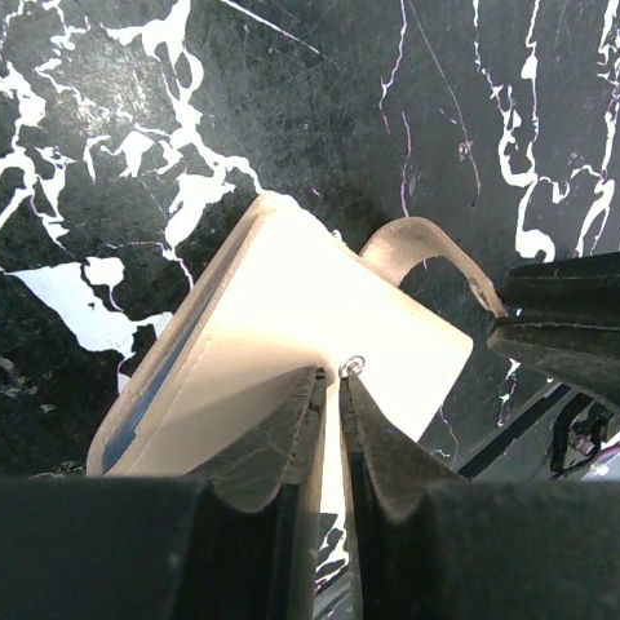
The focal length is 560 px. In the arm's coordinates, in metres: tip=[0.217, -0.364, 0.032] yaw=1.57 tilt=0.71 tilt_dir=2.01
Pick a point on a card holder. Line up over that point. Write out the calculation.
Card holder: at (319, 291)
Going straight down, the gripper lands at: (292, 349)
Offset right in the image ≈ -0.001 m
Offset up in the image ≈ 0.028 m
Image right, in the arm's axes = (cos(yaw), sin(yaw)) = (cos(1.57), sin(1.57)) = (0.001, 1.000)
Image up, in the arm's axes = (-sin(yaw), cos(yaw)) = (-1.000, 0.001)
Move = offset right × image right + offset up × image up = -0.001 × (0.001, 1.000) + 0.028 × (-1.000, 0.001) = (-0.028, -0.001) m
Goal = tip + move = (0.217, -0.364) + (-0.028, -0.001) = (0.189, -0.365) m
Distance to move = √((-0.028)² + (-0.001)²) = 0.028 m
Lined up already (within 0.02 m)? 0.028 ≥ 0.02, so no
